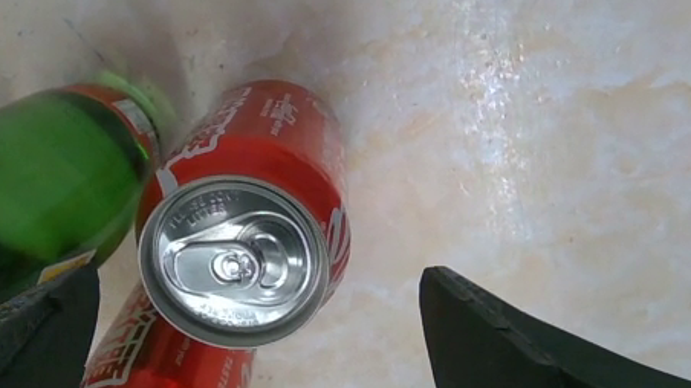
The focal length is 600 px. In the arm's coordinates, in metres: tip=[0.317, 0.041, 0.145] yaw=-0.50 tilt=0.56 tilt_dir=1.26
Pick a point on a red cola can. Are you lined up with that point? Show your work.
Red cola can: pixel (242, 228)
Going straight down, the gripper lands at: (267, 243)
Gap right in the image ≈ -0.007 m
Gap up in the image ≈ 0.004 m
Image right, in the arm's axes = (cos(yaw), sin(yaw)) = (cos(-0.50), sin(-0.50)) = (0.878, -0.479)
Image up, in the arm's axes = (-sin(yaw), cos(yaw)) = (0.479, 0.878)
Move = gap right × image right + gap up × image up = -0.007 × (0.878, -0.479) + 0.004 × (0.479, 0.878) = (-0.004, 0.007) m
New position = tip + move = (0.317, 0.041) + (-0.004, 0.007) = (0.313, 0.048) m
Length of the move = √((-0.004)² + 0.007²) = 0.008 m
Lined up (within 0.02 m)? 0.008 < 0.02, so yes
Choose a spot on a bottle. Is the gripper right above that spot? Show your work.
Bottle: pixel (28, 197)
Going straight down, the gripper lands at: (267, 243)
Gap right in the image ≈ -0.074 m
Gap up in the image ≈ 0.006 m
Image right, in the arm's axes = (cos(yaw), sin(yaw)) = (cos(-0.50), sin(-0.50)) = (0.878, -0.479)
Image up, in the arm's axes = (-sin(yaw), cos(yaw)) = (0.479, 0.878)
Move = gap right × image right + gap up × image up = -0.074 × (0.878, -0.479) + 0.006 × (0.479, 0.878) = (-0.062, 0.041) m
New position = tip + move = (0.317, 0.041) + (-0.062, 0.041) = (0.255, 0.082) m
Length of the move = √((-0.062)² + 0.041²) = 0.074 m
Lined up (within 0.02 m)? 0.074 ≥ 0.02, so no
